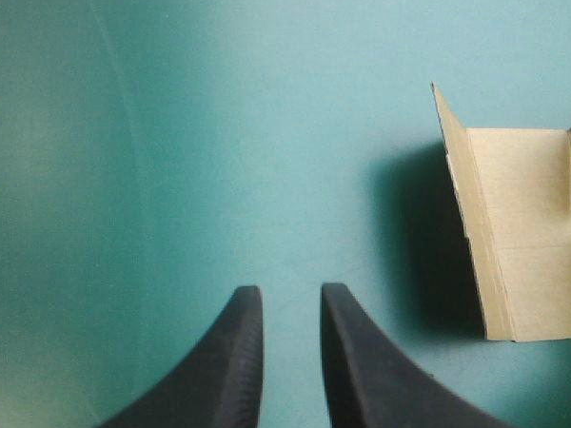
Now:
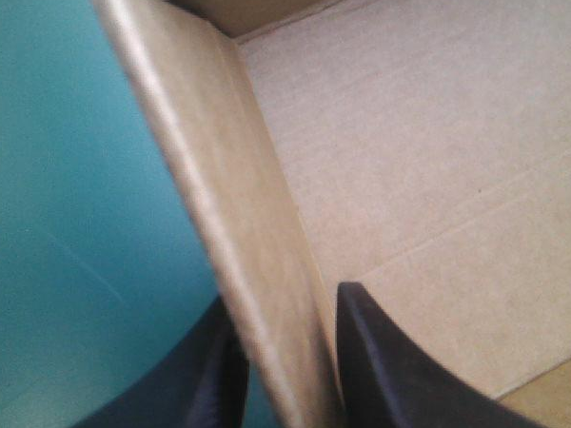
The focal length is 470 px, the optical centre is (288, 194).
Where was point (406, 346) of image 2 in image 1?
on the gripper
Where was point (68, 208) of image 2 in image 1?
[419, 150]
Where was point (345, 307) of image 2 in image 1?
on the gripper
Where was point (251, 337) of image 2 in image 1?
moved
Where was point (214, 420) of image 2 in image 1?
on the gripper
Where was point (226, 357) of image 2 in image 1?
on the gripper
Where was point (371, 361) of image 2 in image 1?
on the gripper
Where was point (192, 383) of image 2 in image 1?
on the gripper
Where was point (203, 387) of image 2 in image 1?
on the gripper
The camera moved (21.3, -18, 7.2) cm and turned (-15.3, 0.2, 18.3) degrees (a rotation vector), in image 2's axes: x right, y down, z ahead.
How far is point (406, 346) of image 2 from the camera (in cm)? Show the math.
Match in image 1: it moves with the camera, so can't triangulate
Depth ≈ 8.5 cm
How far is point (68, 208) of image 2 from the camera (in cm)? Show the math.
Match in image 1: (419, 150)
Lens distortion: small
Without the rotation = (419, 150) rotated by (15.3, -0.2, -18.3) degrees = (384, -24)
Parallax in x = 384 − 68 = 316 px
Pixels from centre = 384 − 288 = 96 px
Depth = (focal length × move right − pixels from centre × move ahead) ÷ parallax = (470 × 21.3 − 96 × 7.2) ÷ 316 = (10011 − 691.2) ÷ 316 = 9319.8 ÷ 316 = 29.5 cm
